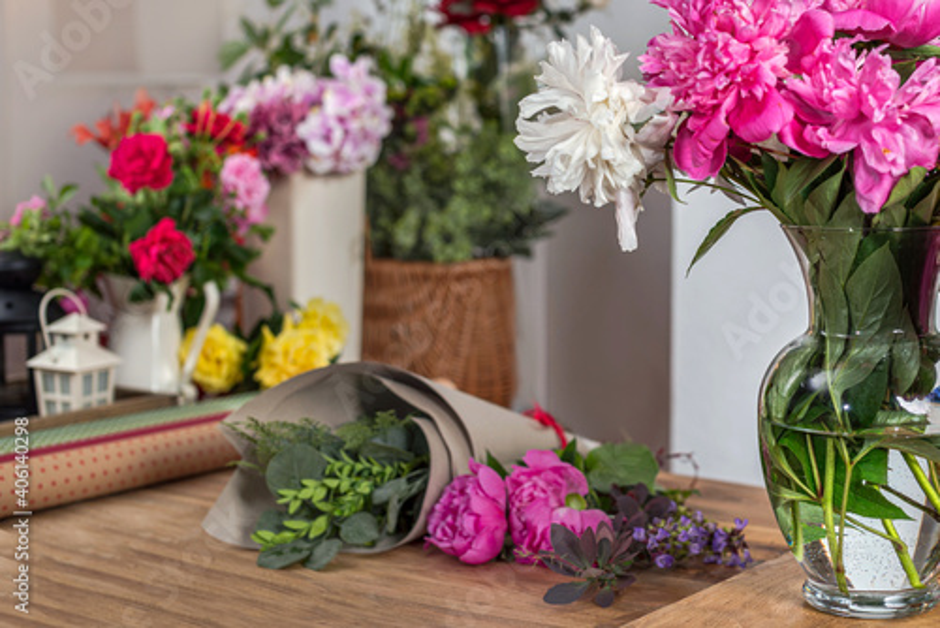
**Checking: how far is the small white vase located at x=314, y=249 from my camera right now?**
That's 8.8 feet.

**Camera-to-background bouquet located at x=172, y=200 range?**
I'd estimate 7.4 feet.

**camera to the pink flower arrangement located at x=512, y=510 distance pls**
5.0 feet.

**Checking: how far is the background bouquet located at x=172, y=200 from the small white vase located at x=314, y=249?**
roughly 1.4 feet

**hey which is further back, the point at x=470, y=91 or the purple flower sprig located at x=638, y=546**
My answer is the point at x=470, y=91.

